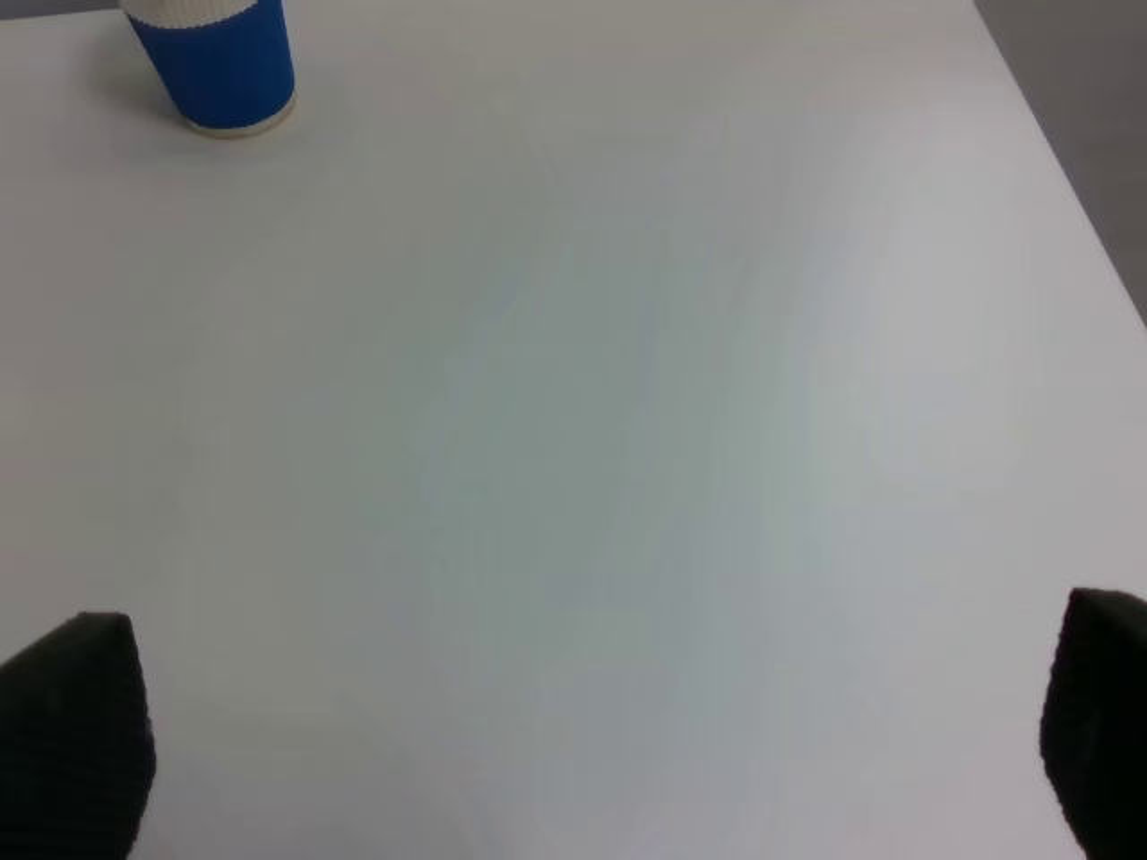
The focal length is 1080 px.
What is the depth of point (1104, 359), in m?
0.41
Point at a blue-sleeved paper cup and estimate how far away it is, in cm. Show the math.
Position in the image: (215, 63)
Endpoints: (155, 68), (293, 68)
Apparent size = 293 − 155 = 138 px
Physical size ≈ 6.0 cm
Depth = focal length × physical size ÷ apparent size = 1080 × 6.0 ÷ 138 = 47.0 cm
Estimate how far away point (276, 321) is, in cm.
43.8
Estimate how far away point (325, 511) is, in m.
0.38
